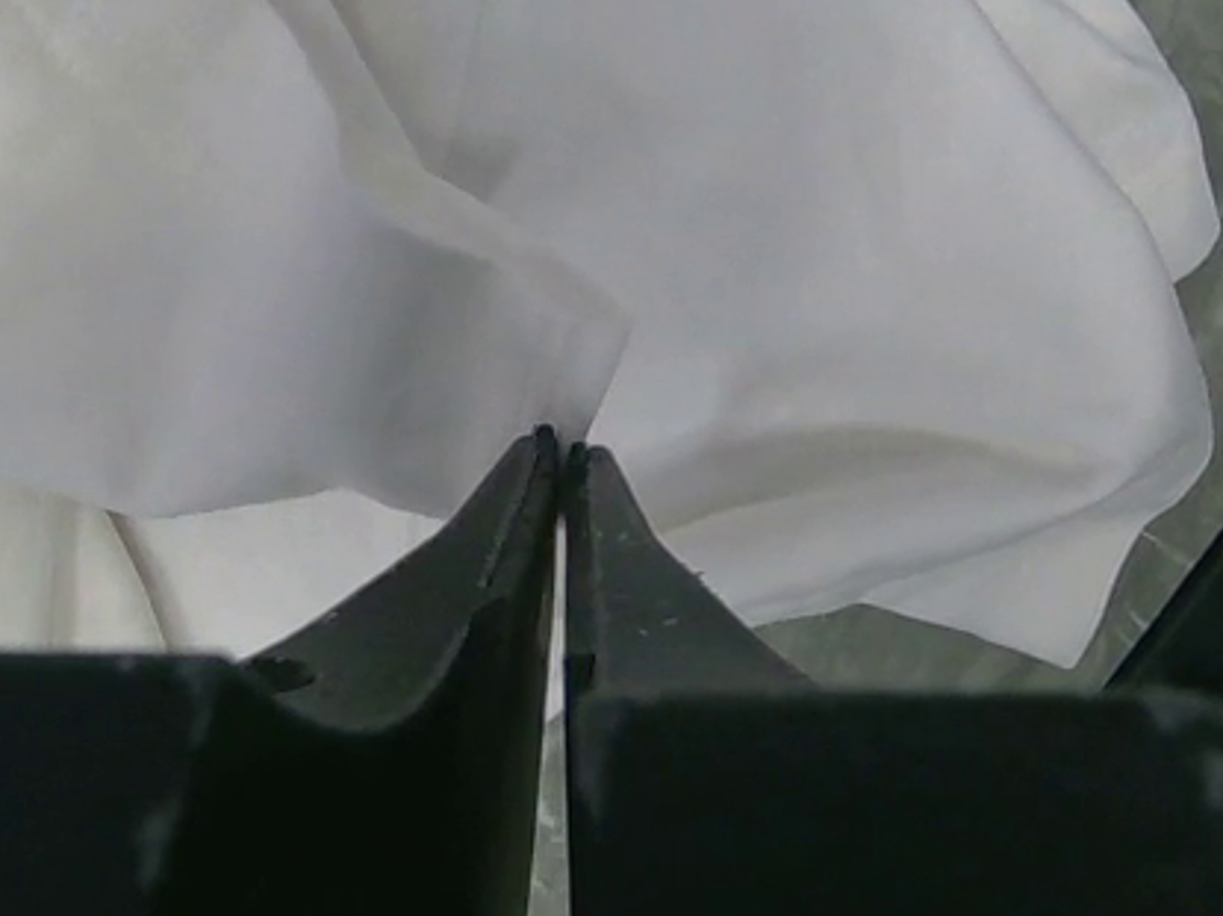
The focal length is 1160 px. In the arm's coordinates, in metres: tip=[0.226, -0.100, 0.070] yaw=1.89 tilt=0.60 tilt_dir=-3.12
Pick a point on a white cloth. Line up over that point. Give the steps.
White cloth: at (231, 42)
Spot straight below the gripper: (512, 327)
Gap right in the image ~ -0.039 m
Gap up in the image ~ 0.052 m
Image right, in the arm's axes = (cos(yaw), sin(yaw)) = (cos(1.89), sin(1.89)) = (-0.314, 0.949)
Image up, in the arm's axes = (-sin(yaw), cos(yaw)) = (-0.949, -0.314)
Move = gap right * image right + gap up * image up = -0.039 * (-0.314, 0.949) + 0.052 * (-0.949, -0.314) = (-0.037, -0.053) m
New position = tip + move = (0.226, -0.100) + (-0.037, -0.053) = (0.189, -0.153) m
Length of the move = sqrt((-0.037)**2 + (-0.053)**2) = 0.065 m
Already lined up (within 0.02 m)? 0.065 >= 0.02, so no
